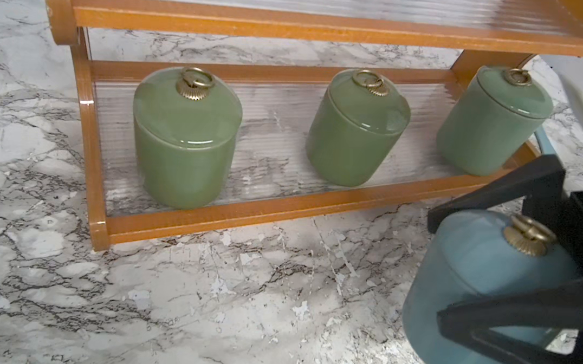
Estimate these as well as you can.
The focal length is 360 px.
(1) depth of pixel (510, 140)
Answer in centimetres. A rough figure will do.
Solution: approximately 39 centimetres
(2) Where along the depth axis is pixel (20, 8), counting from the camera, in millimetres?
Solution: approximately 388 millimetres
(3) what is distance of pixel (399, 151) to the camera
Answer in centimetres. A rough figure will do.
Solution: approximately 44 centimetres
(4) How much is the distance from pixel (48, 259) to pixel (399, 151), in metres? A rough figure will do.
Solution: approximately 0.36 metres
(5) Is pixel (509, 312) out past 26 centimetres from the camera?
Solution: no
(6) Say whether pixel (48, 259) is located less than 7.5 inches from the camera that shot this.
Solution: no
